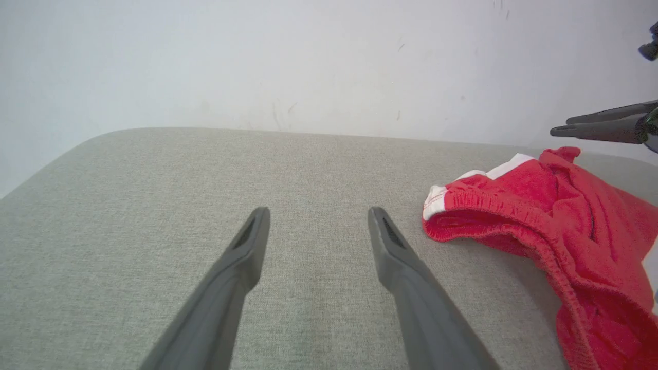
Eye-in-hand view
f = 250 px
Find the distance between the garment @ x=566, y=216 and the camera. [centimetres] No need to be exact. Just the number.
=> 21
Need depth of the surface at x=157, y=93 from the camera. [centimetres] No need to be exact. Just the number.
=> 51
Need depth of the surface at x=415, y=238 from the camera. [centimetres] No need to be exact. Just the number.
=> 22
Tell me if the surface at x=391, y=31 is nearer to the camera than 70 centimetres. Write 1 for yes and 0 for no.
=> 1
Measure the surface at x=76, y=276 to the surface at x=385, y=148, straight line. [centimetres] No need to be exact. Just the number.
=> 35
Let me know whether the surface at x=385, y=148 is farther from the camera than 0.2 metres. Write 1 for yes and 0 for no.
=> 1
